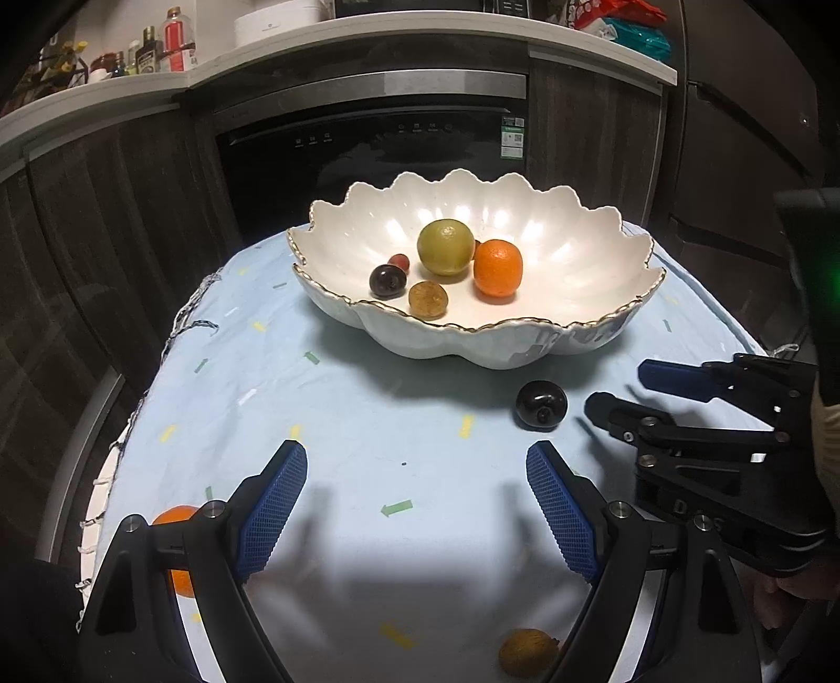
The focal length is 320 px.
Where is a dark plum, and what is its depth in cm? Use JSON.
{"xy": [541, 406], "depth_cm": 15.3}
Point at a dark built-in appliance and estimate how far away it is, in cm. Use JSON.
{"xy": [367, 153], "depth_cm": 48.3}
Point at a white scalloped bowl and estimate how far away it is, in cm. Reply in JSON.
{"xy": [567, 225], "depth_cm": 27.3}
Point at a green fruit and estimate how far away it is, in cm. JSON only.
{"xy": [445, 246], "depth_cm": 23.4}
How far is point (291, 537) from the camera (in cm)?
12.4
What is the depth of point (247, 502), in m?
0.073
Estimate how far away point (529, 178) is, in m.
0.515
